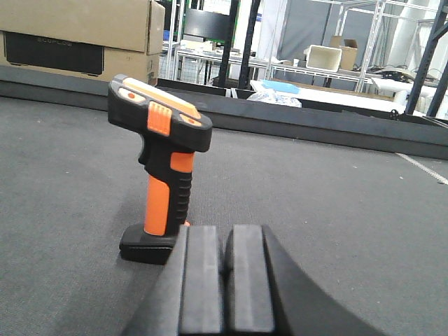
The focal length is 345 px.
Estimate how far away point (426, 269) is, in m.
0.44
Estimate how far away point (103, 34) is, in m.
0.89
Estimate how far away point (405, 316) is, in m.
0.35
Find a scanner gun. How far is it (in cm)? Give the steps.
Position in the image: (162, 169)
Edge pixels: (160, 89), (160, 262)
Apparent span = 262 - 89 = 173 px
Physical span ≈ 18.2 cm
Distance = focal length * physical span / apparent span = 345 * 18.2 / 173 = 36.3 cm
